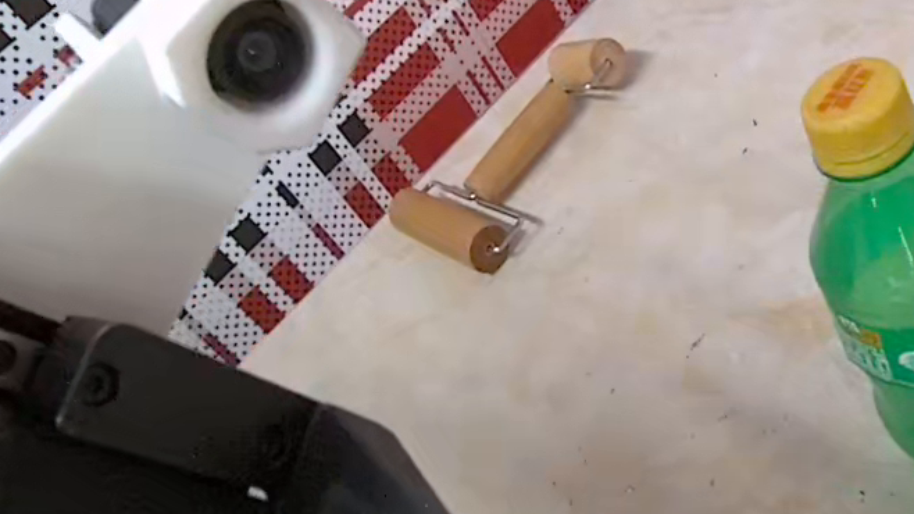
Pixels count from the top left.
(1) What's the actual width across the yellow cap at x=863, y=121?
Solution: Approximately 1.2 in.
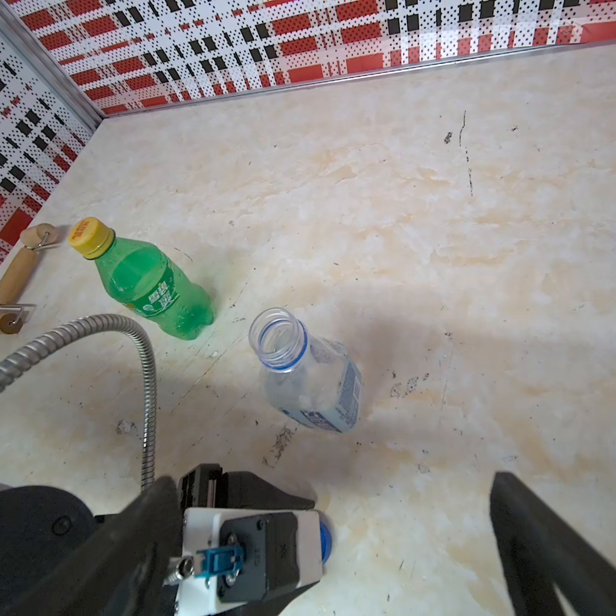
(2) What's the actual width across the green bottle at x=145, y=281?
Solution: Approximately 2.3 in.
